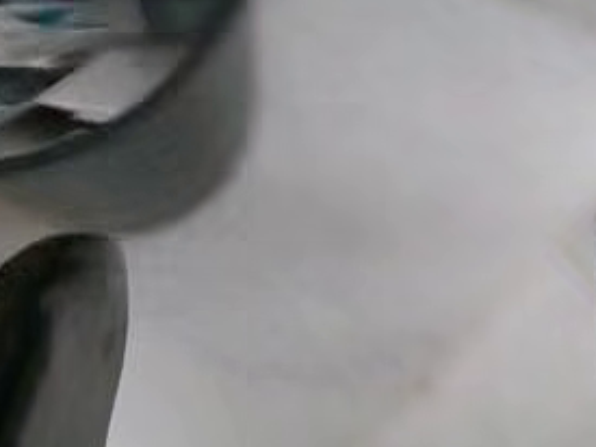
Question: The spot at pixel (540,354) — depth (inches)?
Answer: 27.0 in

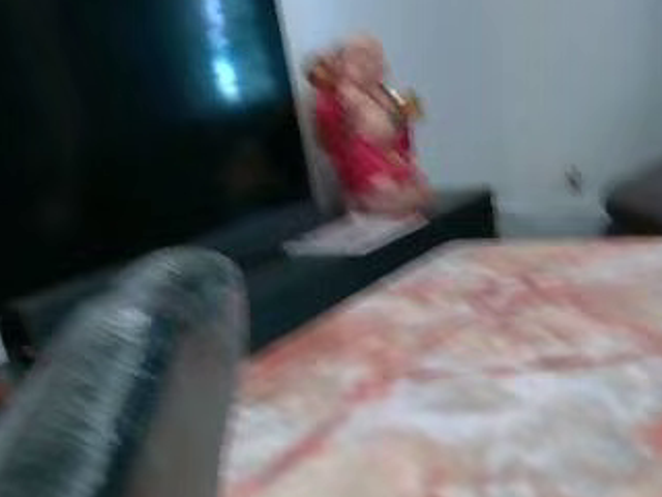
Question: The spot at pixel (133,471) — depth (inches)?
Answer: 2.4 in

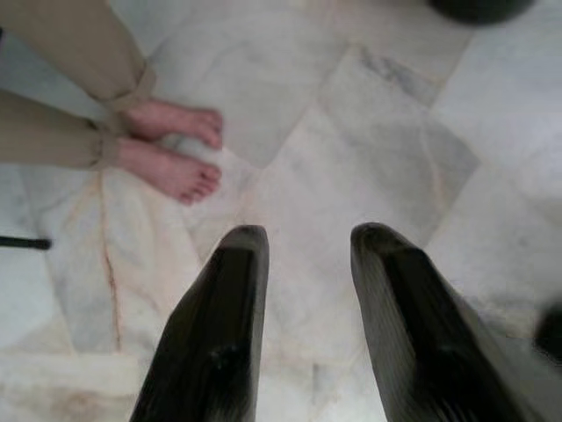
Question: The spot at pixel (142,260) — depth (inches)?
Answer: 28.5 in

